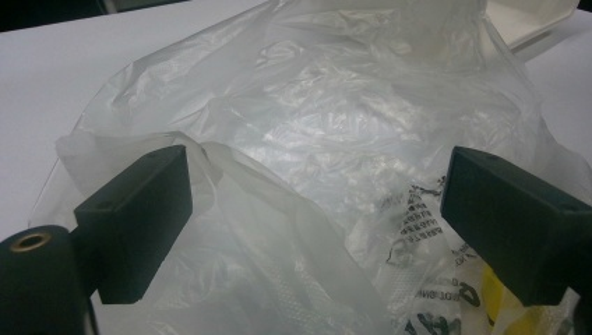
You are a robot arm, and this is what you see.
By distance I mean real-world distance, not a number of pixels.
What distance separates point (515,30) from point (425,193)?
Estimated: 33.5 centimetres.

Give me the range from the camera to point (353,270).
Its depth is about 14.3 centimetres.

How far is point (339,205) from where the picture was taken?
It's roughly 18.5 centimetres from the lens.

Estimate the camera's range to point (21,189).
Around 18.5 centimetres.

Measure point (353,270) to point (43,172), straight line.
Approximately 20.3 centimetres.

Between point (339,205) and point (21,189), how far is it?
They're about 19.6 centimetres apart.

